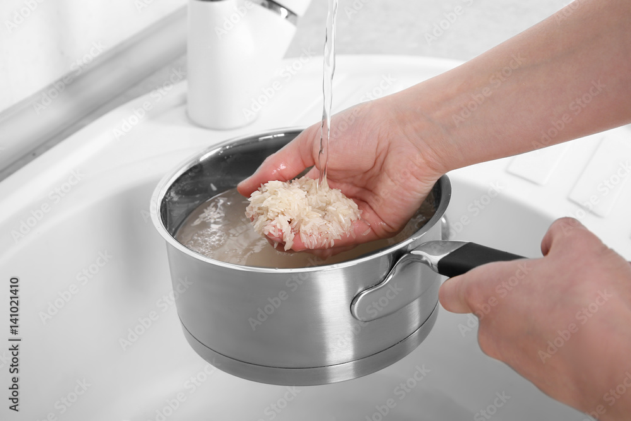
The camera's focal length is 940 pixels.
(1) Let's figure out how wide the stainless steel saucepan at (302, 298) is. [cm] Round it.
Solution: 15
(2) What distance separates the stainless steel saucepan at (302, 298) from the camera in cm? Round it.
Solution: 50
